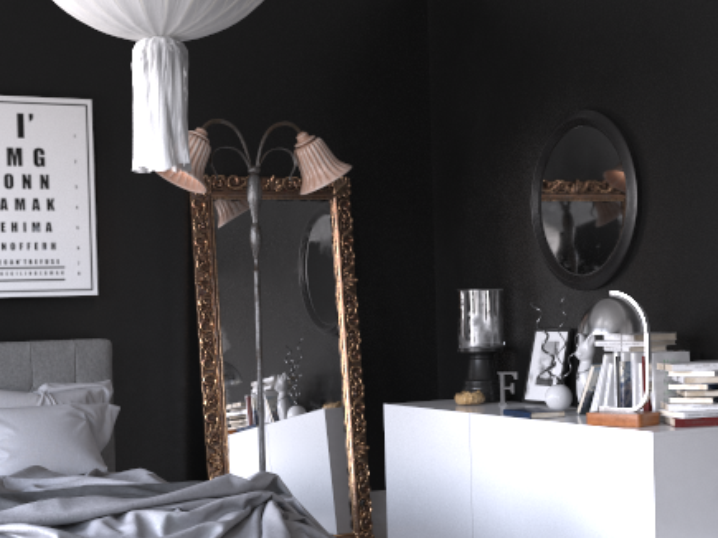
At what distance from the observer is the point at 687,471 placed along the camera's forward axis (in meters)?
6.07

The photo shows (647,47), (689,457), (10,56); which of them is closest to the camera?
(689,457)

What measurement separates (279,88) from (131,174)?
1033mm

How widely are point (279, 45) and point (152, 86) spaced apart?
4311mm

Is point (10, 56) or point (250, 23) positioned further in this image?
point (250, 23)

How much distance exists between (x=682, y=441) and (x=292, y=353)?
9.45ft

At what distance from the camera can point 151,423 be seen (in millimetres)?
8079

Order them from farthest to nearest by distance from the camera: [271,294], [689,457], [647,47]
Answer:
1. [271,294]
2. [647,47]
3. [689,457]

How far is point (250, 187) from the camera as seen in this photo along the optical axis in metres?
7.65

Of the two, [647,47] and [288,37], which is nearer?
[647,47]

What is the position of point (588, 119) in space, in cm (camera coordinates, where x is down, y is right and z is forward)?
(-75, 116, 738)

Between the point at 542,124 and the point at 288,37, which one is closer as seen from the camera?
the point at 542,124

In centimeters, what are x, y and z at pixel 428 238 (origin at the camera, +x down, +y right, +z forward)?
(-18, 42, 891)

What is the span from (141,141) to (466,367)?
4.59m

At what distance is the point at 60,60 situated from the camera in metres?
7.92

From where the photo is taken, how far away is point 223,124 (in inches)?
328

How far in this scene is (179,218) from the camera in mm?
8193

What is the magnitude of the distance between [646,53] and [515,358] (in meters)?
1.94

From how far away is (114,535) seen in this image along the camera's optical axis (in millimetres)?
5352

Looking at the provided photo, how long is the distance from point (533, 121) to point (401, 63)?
1.24 metres

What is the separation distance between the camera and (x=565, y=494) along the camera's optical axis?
656cm

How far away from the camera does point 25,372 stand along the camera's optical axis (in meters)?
7.61

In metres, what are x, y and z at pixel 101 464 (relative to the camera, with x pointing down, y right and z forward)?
(0.95, -1.25, 7.14)
